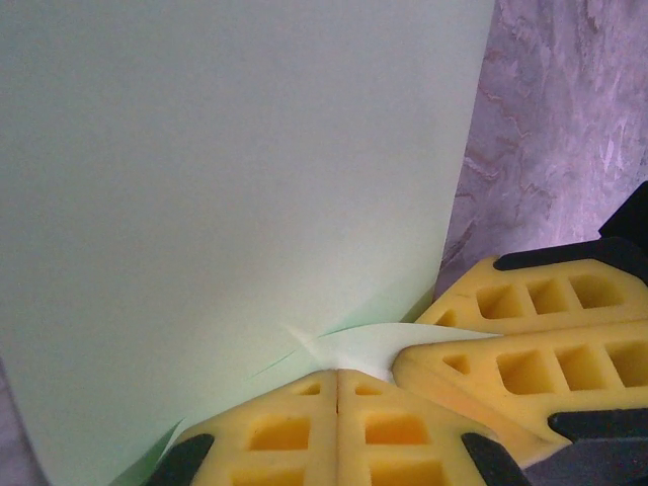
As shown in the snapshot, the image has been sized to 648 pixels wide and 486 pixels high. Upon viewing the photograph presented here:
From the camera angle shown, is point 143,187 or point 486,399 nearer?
point 143,187

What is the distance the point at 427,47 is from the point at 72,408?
90 millimetres

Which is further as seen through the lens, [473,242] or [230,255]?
[473,242]

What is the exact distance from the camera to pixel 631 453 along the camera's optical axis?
8.1 centimetres

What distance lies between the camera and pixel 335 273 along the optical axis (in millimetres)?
84

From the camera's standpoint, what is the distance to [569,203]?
0.235m

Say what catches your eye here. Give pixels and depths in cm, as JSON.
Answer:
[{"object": "paper", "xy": [233, 183], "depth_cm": 5.8}]

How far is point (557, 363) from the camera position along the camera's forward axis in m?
0.089

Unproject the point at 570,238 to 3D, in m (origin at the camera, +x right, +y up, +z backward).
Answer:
(0.165, 0.004, -0.270)

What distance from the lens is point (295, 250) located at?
0.072 meters

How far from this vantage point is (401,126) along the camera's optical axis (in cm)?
8.6

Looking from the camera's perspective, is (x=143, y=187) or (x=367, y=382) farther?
(x=367, y=382)

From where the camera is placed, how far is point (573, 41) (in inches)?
6.10

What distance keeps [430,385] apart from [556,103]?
133 mm

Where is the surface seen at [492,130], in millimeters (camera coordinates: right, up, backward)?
(50, 35, -121)

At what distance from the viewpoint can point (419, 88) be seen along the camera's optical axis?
86 mm

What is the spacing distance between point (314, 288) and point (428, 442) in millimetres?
34
